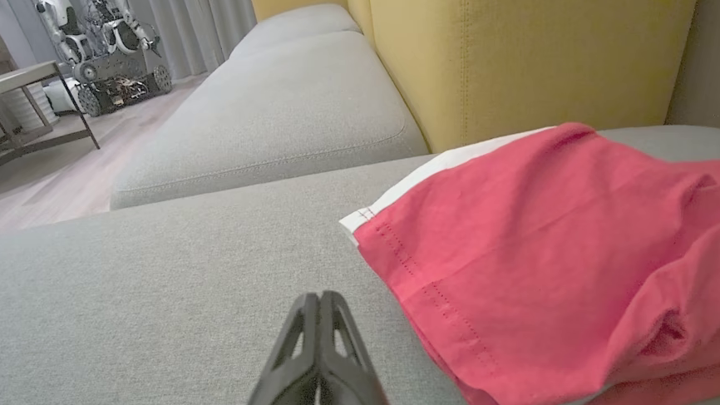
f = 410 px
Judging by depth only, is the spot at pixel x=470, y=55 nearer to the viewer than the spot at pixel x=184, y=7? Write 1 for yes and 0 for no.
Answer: 1
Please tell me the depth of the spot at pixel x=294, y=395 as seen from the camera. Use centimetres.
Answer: Close to 6.9 cm.
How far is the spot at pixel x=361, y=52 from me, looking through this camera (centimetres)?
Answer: The depth is 118.0 cm.
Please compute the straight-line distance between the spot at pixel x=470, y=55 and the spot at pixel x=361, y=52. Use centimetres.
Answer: I get 65.3 cm.
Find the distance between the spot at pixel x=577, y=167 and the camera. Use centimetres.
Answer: Its depth is about 23.8 cm.
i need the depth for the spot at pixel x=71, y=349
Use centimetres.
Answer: About 26.7 cm.
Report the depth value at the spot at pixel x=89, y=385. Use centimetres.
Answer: About 23.6 cm from the camera.
